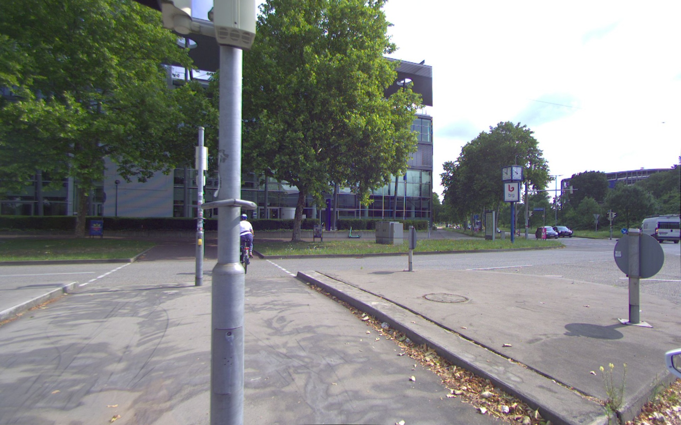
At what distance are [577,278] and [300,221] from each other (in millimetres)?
25294

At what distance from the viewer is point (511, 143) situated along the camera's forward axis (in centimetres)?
4549

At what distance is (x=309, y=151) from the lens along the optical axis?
61.3 ft

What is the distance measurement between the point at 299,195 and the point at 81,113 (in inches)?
1391

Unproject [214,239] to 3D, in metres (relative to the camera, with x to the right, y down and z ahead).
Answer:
(-8.82, 1.65, 24.03)

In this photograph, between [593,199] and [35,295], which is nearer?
[35,295]

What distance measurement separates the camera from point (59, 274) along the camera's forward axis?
414 inches

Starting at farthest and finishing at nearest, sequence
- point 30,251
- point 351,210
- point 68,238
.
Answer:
point 351,210 → point 68,238 → point 30,251

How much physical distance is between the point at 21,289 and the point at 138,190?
33.3 meters

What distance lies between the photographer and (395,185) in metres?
21.0

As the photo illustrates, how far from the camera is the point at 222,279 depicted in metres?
9.45

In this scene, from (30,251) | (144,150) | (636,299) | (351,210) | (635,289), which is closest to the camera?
(636,299)

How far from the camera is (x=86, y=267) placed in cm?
1219

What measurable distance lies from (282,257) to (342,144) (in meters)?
10.7

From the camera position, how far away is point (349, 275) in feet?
30.1

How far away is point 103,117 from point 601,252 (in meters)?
24.1

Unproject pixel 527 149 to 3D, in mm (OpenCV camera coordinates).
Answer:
(24193, -8255, 45862)

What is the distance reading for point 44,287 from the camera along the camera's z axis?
298 inches

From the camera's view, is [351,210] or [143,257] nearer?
[143,257]

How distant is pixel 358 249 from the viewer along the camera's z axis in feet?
59.3

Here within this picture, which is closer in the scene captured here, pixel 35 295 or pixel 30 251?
pixel 35 295

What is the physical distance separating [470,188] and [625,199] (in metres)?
30.3

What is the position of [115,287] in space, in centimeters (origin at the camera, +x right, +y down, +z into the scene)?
(-490, 150, 751)
